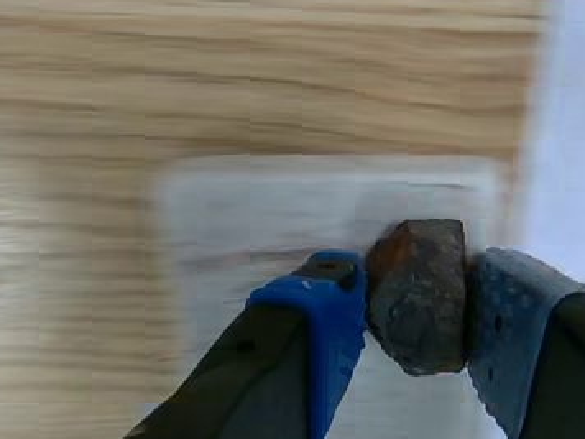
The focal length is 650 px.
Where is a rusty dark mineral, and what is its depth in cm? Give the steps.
Pixel: (414, 267)
Endpoints: (368, 296), (464, 296)
Size in the image = 464 - 368 = 96 px
Real size ~ 1.9 cm
Distance from the camera = focal length * real size / size in the image = 650 * 1.9 / 96 = 12.9 cm
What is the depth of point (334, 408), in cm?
12.8
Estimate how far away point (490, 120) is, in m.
0.114
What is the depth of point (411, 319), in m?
0.130
